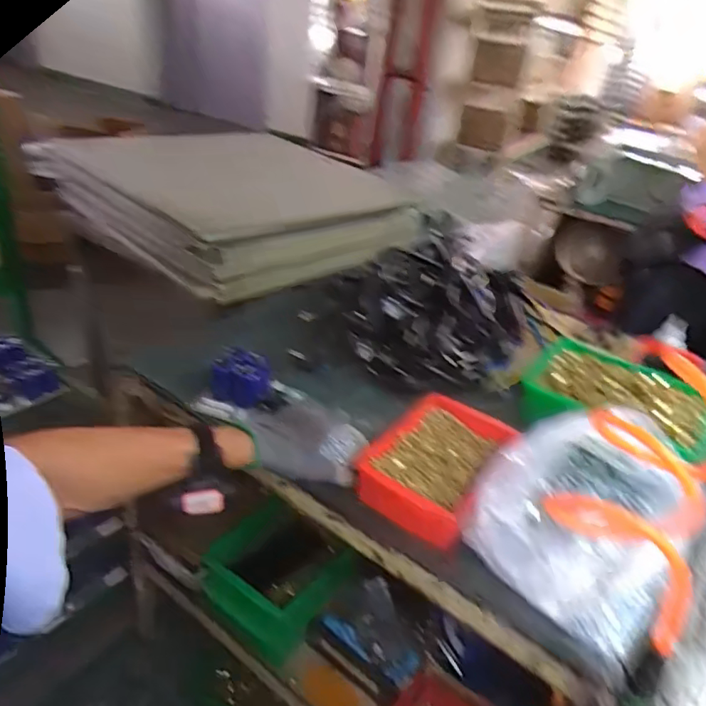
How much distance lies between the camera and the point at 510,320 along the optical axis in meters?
0.947

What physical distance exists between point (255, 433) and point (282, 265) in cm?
55.8

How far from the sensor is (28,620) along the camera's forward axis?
15.71 inches

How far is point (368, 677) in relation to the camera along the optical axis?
0.878m

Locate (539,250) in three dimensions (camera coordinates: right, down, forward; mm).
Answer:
(779, -429, 2355)

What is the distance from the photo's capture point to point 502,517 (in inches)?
23.29

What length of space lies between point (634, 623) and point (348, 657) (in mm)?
519

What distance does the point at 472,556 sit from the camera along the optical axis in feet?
2.052

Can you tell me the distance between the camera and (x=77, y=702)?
114.3cm

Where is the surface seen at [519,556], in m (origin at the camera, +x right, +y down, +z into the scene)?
(0.170, 0.208, 0.577)

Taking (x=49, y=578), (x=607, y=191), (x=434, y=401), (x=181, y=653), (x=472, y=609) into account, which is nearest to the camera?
(x=49, y=578)

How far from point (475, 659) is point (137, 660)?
2.452 feet

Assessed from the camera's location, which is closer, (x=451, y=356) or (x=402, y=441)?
(x=402, y=441)

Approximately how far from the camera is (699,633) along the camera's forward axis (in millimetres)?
591

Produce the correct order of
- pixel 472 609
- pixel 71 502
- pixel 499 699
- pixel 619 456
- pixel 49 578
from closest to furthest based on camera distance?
pixel 49 578 < pixel 71 502 < pixel 472 609 < pixel 619 456 < pixel 499 699

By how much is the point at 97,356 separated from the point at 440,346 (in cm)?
149.2

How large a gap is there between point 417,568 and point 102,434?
0.354 m

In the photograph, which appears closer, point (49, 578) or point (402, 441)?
point (49, 578)

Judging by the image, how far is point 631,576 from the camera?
55.4 cm

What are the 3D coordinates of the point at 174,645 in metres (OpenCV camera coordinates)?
(-0.393, 0.642, 1.241)

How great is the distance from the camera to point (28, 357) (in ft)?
3.693

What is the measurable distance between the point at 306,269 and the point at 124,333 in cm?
112.9
